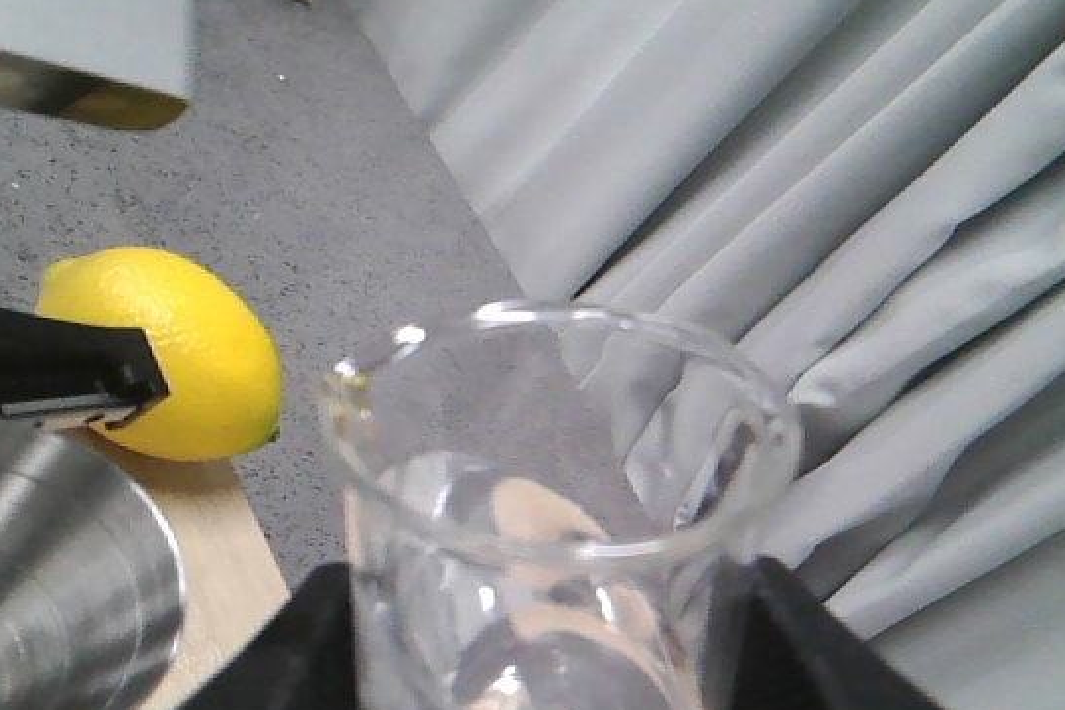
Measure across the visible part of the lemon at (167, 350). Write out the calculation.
Physical size ≈ 7.8 cm
Edges: (117, 246), (218, 456)
Size in the image = √((218 - 117)² + (456 - 246)²) = 233 px
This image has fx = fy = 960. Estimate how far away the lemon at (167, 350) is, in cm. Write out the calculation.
Distance = focal length · physical size / size in the image = 960 · 7.8 / 233 = 32.1 cm
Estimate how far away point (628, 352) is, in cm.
13.1
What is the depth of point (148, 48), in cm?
15.4
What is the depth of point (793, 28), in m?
0.60
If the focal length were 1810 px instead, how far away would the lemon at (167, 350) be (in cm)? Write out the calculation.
Distance = focal length · physical size / size in the image = 1810 · 7.8 / 233 = 60.6 cm
